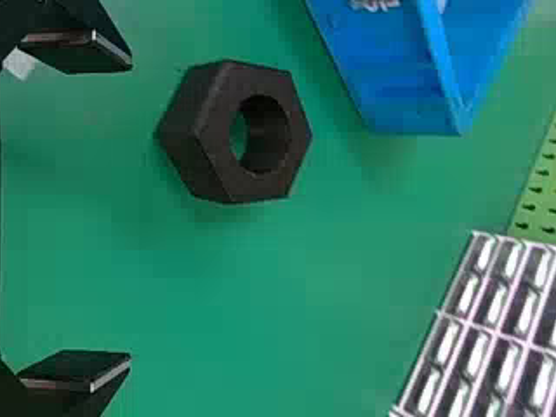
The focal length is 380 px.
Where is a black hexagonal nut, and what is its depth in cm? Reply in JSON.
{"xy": [226, 87], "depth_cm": 21.3}
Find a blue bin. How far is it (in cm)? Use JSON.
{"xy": [419, 56], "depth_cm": 29.4}
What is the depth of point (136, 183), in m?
0.231
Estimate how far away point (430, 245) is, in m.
0.547
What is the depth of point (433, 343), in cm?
57.7
